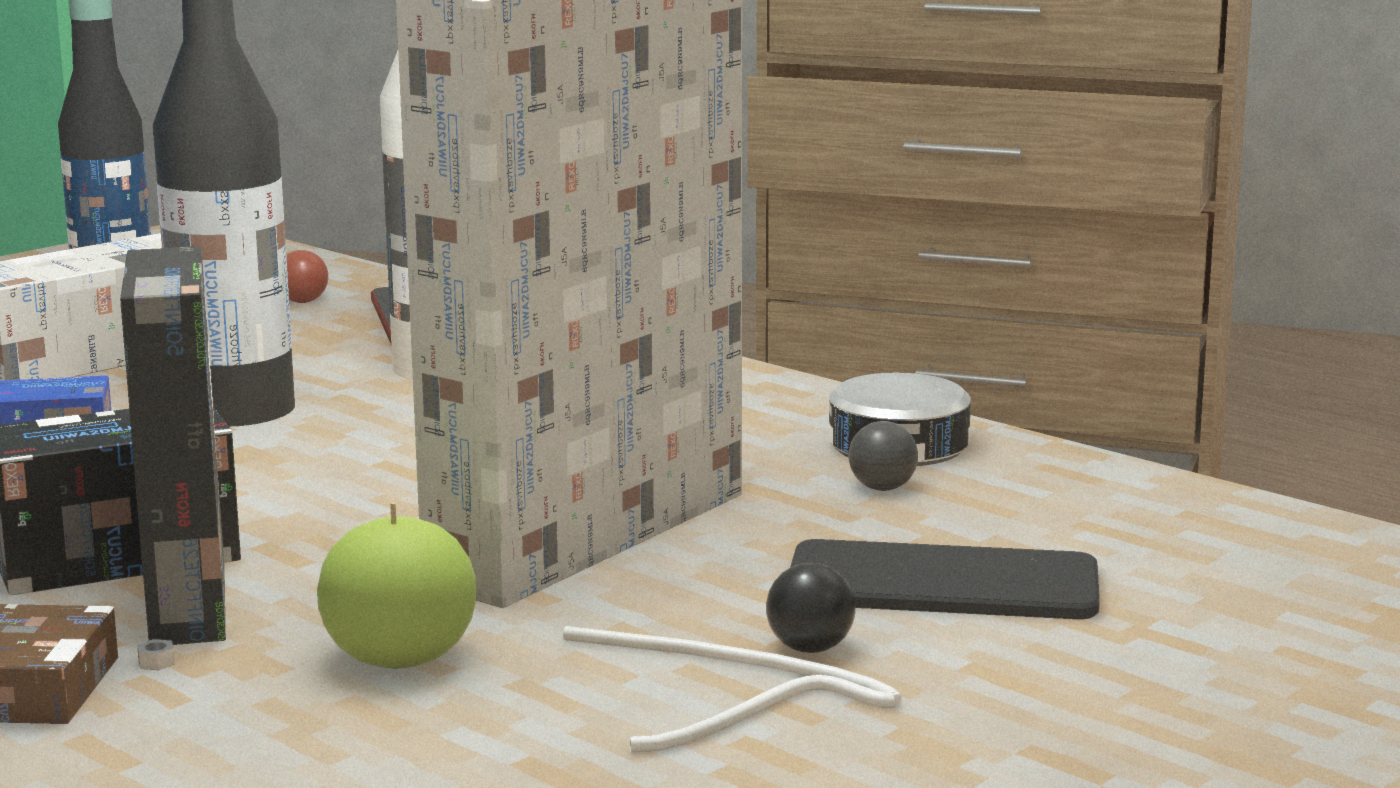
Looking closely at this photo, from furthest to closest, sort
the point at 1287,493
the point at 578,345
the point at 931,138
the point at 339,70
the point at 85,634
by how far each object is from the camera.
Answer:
1. the point at 339,70
2. the point at 1287,493
3. the point at 931,138
4. the point at 578,345
5. the point at 85,634

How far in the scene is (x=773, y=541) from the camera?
48.35 inches

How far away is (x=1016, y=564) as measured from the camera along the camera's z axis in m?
1.172

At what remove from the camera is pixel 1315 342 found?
395.8 centimetres

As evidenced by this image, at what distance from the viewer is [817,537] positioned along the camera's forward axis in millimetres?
1233

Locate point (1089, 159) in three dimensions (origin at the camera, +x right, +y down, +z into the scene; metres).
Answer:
(0.468, -0.282, 2.733)

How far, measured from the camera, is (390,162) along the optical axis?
4.865 ft

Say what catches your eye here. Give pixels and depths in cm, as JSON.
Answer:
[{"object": "can", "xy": [906, 407], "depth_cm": 134.0}, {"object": "box", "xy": [174, 444], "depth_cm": 106.9}]

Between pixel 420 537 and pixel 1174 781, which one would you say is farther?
pixel 420 537

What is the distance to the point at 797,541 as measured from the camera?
48.34 inches

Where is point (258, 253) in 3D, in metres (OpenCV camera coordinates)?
(-0.272, -0.087, 1.402)

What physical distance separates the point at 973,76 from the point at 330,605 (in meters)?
2.099

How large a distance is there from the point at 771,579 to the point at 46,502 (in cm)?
37.1

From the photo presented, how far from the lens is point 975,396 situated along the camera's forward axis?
9.719 feet

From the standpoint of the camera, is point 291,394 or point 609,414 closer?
point 609,414

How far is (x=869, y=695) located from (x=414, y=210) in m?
0.323

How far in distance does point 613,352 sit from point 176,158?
1.180ft

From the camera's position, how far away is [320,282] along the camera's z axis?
169.6 cm
